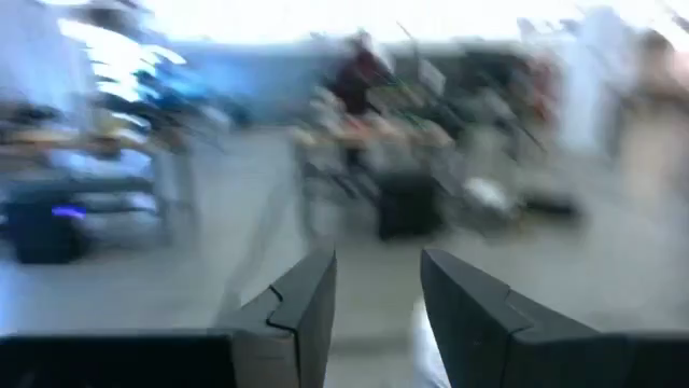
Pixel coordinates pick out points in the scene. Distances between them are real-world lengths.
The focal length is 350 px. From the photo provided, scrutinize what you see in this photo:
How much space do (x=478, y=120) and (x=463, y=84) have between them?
389 millimetres

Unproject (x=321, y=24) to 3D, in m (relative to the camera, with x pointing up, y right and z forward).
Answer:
(2.128, -0.318, 4.253)

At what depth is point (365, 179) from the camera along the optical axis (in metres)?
2.811

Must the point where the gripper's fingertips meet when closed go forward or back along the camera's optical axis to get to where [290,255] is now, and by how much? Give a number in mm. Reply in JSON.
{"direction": "forward", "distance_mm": 2509}

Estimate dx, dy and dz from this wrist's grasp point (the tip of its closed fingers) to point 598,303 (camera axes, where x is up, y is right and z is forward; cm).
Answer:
(-58.5, 142.9, 186.9)

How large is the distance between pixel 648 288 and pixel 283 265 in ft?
7.565

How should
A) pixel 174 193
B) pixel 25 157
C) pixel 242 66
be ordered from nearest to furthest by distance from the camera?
pixel 25 157
pixel 174 193
pixel 242 66

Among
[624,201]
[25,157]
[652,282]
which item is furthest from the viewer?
[624,201]

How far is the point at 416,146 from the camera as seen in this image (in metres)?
2.996

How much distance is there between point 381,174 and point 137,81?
294.5 centimetres

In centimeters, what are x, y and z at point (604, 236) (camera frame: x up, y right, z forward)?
(-29.0, 194.1, 260.4)

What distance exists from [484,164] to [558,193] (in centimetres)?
73.0

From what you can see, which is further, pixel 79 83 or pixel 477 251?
pixel 79 83

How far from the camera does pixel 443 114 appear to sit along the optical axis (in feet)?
11.178

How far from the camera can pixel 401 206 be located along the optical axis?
2.860 metres

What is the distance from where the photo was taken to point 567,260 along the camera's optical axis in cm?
236.9

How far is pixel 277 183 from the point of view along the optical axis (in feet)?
13.508

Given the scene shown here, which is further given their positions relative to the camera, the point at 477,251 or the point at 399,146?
the point at 399,146

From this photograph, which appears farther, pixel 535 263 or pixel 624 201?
pixel 624 201

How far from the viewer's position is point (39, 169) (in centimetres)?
281.0

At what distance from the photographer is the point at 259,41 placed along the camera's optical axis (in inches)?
171.38

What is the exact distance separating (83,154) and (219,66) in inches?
87.51

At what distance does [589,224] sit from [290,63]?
144.29 inches

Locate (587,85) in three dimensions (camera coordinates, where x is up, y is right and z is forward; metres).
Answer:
(1.430, 3.056, 4.394)

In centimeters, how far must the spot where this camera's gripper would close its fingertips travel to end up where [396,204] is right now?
276.7

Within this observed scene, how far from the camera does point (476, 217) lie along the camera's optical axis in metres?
3.072

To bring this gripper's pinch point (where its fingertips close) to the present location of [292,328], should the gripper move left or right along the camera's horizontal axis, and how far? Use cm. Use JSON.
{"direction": "left", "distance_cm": 1.9}
